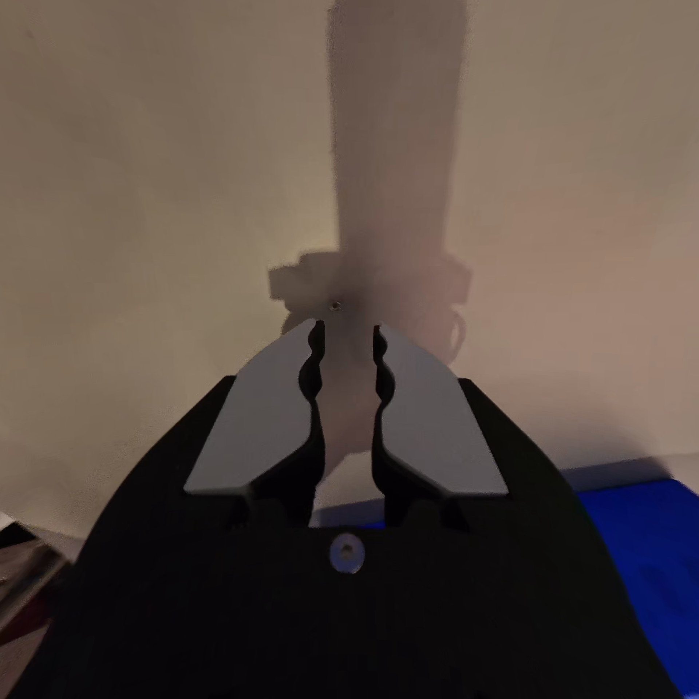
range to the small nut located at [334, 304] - 15.2 cm
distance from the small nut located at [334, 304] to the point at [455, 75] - 10.2 cm
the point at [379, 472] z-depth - 7.3 cm
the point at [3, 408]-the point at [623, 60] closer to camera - The point at [623, 60]
